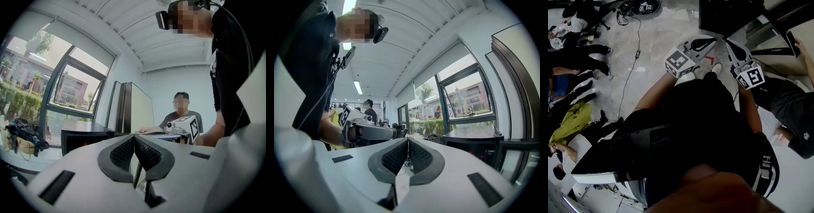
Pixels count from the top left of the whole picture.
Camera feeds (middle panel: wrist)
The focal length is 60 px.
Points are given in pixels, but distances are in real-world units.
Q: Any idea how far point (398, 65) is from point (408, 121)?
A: 2.1 m
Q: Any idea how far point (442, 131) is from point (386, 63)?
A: 2.4 m
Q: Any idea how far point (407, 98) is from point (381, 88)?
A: 1.6 m
